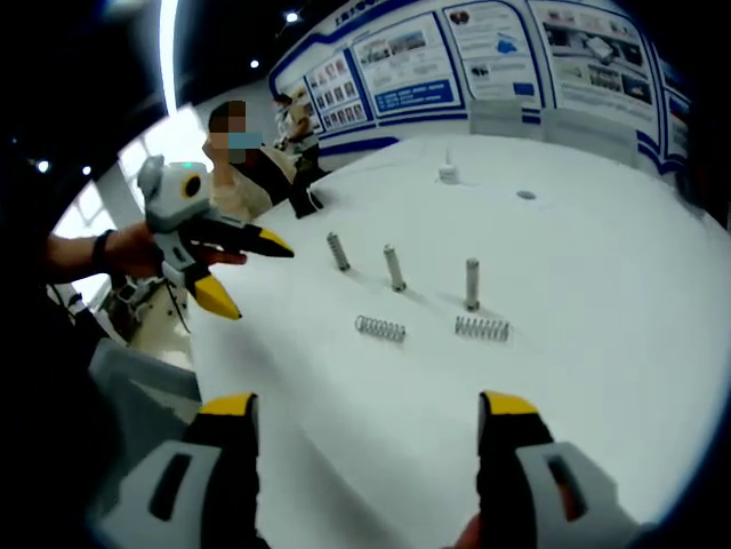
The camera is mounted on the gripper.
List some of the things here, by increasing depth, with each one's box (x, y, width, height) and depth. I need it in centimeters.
1. metal spring: [455, 317, 56, 25], 18.9 cm
2. metal bolt: [465, 258, 15, 54], 22.0 cm
3. metal spring: [355, 315, 50, 28], 23.6 cm
4. metal bolt: [384, 245, 23, 47], 26.9 cm
5. metal spring: [327, 232, 24, 39], 30.3 cm
6. white information poster: [307, 53, 61, 77], 253.2 cm
7. white information poster: [283, 79, 40, 55], 278.4 cm

